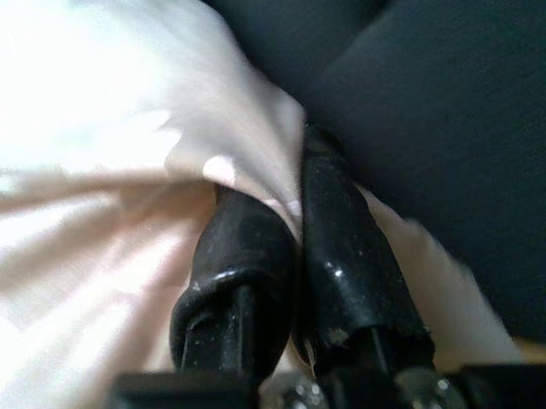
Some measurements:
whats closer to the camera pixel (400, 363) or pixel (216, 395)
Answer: pixel (216, 395)
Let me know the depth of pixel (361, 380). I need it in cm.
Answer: 6.1
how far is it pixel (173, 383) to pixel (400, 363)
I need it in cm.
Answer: 5.1
